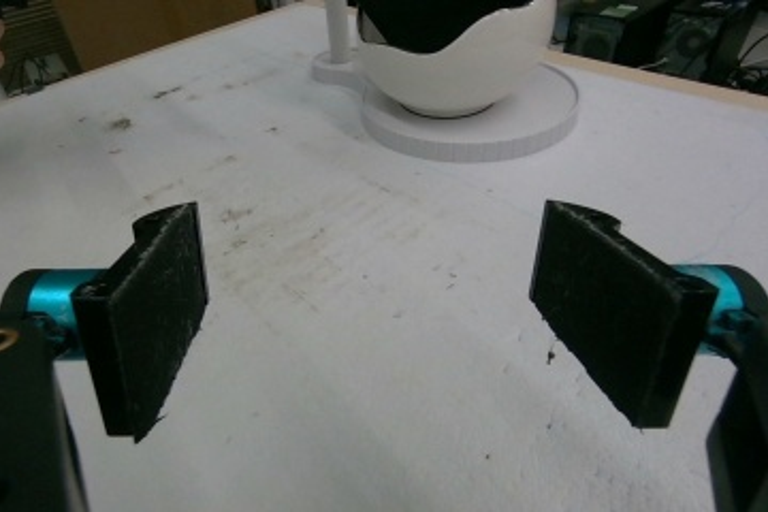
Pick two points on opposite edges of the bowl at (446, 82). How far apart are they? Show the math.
Actual span ≈ 12.1 cm
Opposite edges: (363, 73), (543, 53)
Span in pixels = √((543 − 363)² + (73 − 53)²) = 181 px
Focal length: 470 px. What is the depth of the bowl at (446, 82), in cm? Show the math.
Depth = focal length × actual span / span in pixels = 470 × 12.1 / 181 = 31.4 cm
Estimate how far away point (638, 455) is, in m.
0.162
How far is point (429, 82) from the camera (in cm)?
30.3
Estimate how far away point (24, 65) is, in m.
2.039
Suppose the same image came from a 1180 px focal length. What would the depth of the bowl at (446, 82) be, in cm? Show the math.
Depth = focal length × actual span / span in pixels = 1180 × 12.1 / 181 = 78.9 cm
